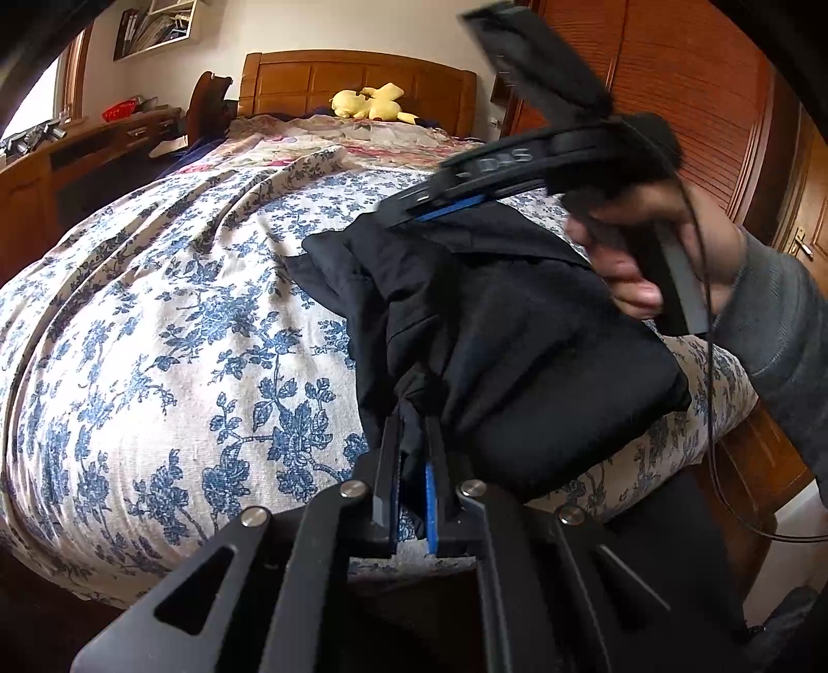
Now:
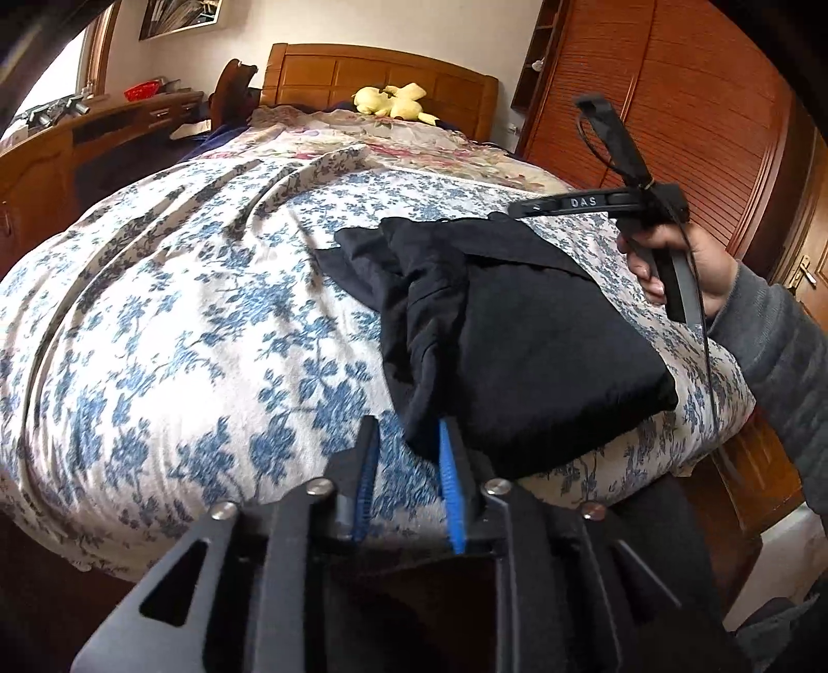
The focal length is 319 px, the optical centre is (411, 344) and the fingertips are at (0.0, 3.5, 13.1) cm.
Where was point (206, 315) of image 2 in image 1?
[163, 336]
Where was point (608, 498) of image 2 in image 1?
[618, 507]
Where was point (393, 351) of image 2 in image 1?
[367, 362]
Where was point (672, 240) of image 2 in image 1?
[661, 208]
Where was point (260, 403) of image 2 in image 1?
[211, 432]
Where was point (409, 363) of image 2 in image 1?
[388, 375]
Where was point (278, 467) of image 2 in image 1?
[233, 504]
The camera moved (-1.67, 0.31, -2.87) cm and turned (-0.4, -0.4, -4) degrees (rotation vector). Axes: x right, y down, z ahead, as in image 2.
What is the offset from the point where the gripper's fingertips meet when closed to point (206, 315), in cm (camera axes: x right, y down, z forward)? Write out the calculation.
In image 1: (163, 336)
Lens distortion: too large to triangulate
Estimated depth ≈ 20.0 cm
Right of the camera ≈ -15.2 cm
Down from the camera ≈ -2.1 cm
From the fingertips = (right, down, depth) − fingertips = (-15.2, -2.1, 20.0) − (0.0, 3.5, 13.1) = (-15.2, -5.6, 6.9) cm
Would the fingertips close on that exact spot? no
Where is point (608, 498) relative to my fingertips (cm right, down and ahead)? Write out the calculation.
In image 1: (618, 507)
Lens distortion: too large to triangulate
Estimated depth ≈ 20.3 cm
Right of the camera ≈ 16.3 cm
Down from the camera ≈ 12.7 cm
From the fingertips = (right, down, depth) − fingertips = (16.3, 12.7, 20.3) − (0.0, 3.5, 13.1) = (16.3, 9.2, 7.2) cm
Would the fingertips close on that exact spot? no
